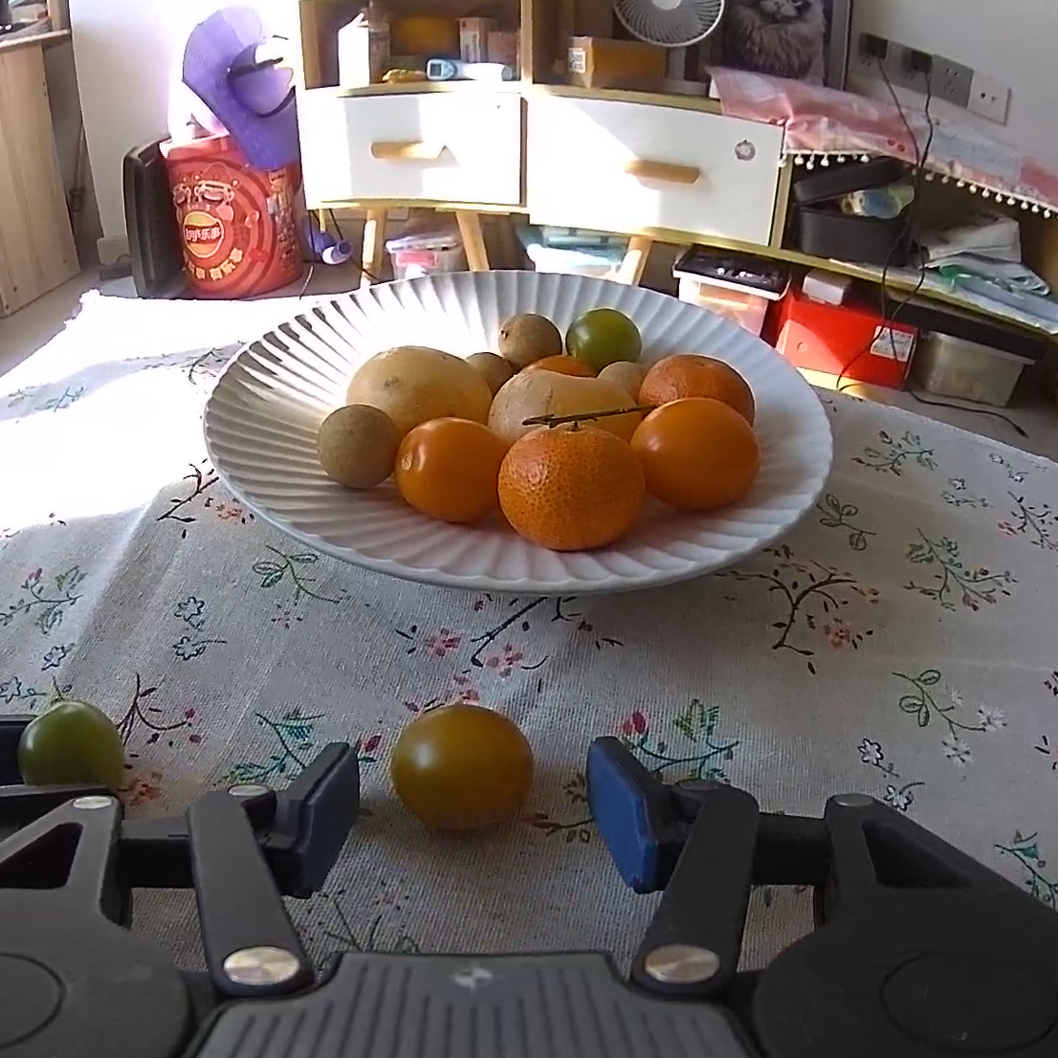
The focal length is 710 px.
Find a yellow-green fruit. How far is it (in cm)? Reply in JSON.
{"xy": [462, 766], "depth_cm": 14.3}
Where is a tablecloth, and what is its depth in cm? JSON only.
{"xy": [1002, 709], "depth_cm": 16.8}
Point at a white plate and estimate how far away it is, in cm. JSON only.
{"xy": [791, 441], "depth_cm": 20.7}
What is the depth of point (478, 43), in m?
0.912
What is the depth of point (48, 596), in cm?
20.3
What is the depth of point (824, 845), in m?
0.079
